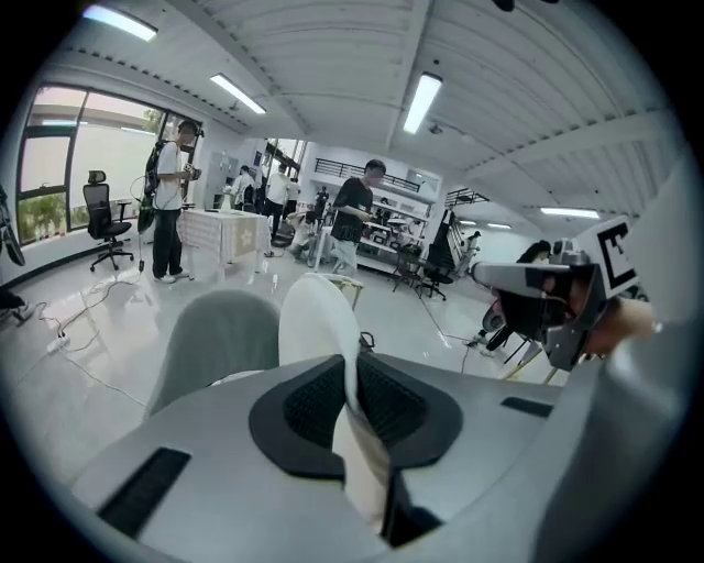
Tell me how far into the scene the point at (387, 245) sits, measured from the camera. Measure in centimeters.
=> The z-distance from the camera to the point at (387, 245) is 335.7 cm.
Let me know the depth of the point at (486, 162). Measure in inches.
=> The distance between the lens and the point at (486, 162) is 87.1 in.
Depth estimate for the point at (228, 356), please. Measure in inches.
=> From where the picture was taken, the point at (228, 356) is about 14.7 in away.
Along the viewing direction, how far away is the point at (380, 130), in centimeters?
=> From the lens, the point at (380, 130) is about 253.1 cm away.
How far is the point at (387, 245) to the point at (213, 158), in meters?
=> Going straight from the point at (387, 245) to the point at (213, 158) covers 4.033 m.
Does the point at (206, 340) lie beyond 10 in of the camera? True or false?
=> true
